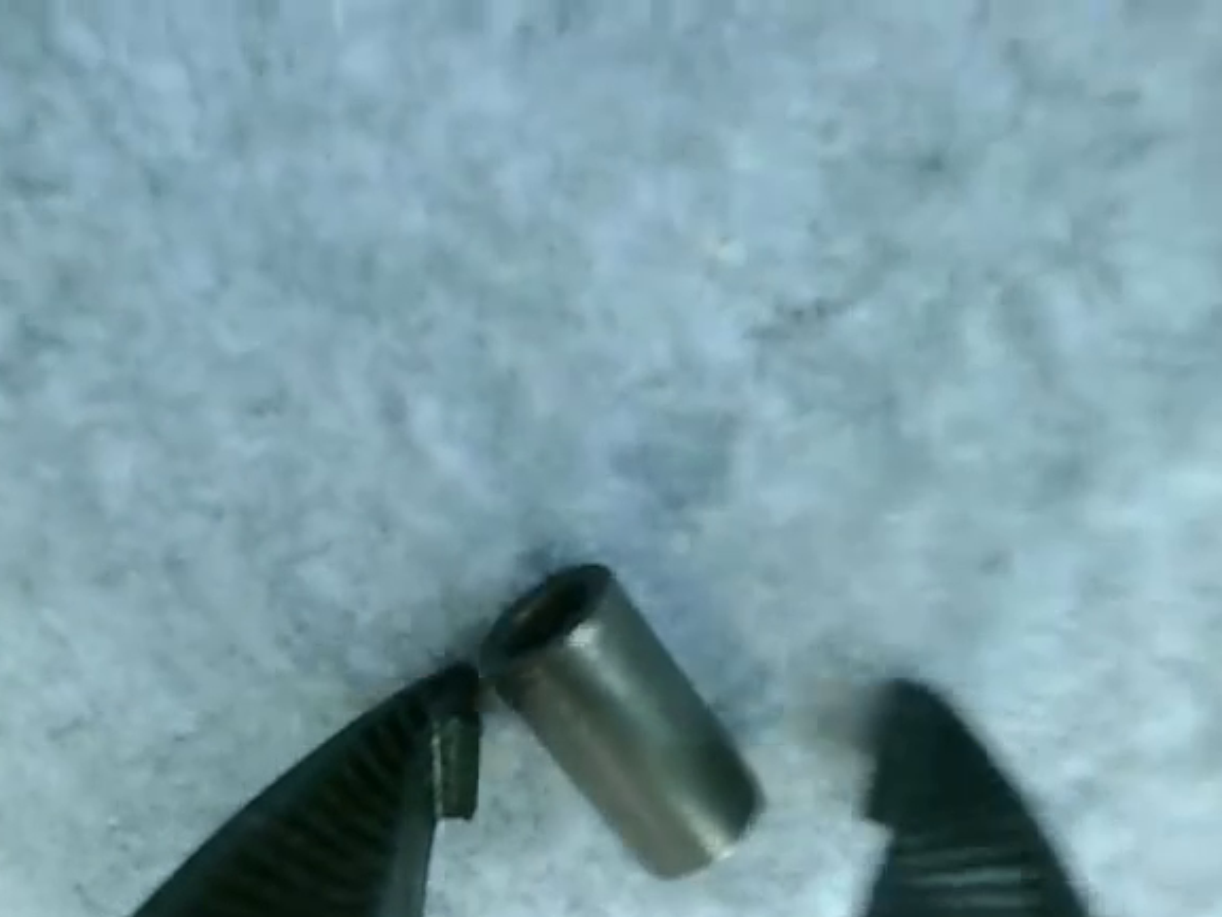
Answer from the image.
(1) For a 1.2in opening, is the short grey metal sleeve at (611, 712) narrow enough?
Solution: Yes
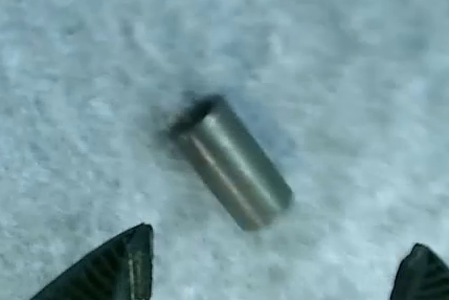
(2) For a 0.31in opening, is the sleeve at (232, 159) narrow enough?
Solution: No
